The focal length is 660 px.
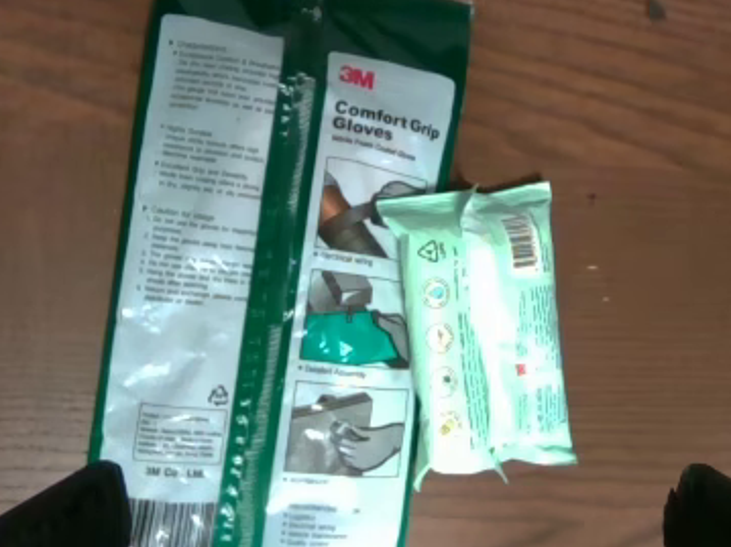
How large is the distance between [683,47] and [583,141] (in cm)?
8.0

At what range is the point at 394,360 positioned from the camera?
0.285 meters

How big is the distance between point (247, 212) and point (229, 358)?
0.199ft

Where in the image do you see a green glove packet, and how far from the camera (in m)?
[227,267], 0.275 m

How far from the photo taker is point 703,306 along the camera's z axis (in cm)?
34.2

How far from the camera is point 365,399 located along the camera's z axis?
0.283 metres

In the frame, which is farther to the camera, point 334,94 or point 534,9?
point 534,9

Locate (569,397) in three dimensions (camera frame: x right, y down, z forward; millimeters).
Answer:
(101, 62, 324)

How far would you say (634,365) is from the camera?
332mm

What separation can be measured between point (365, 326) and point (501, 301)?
6.0 centimetres

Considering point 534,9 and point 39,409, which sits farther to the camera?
point 534,9

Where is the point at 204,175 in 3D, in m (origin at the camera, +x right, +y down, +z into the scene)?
(-0.065, -0.040, 0.271)

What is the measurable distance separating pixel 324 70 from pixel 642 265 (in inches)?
7.34

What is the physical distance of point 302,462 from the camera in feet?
0.914

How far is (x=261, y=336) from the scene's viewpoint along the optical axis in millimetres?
277

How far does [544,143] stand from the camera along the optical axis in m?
0.319

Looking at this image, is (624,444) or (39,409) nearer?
(39,409)

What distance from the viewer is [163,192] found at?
0.881 feet
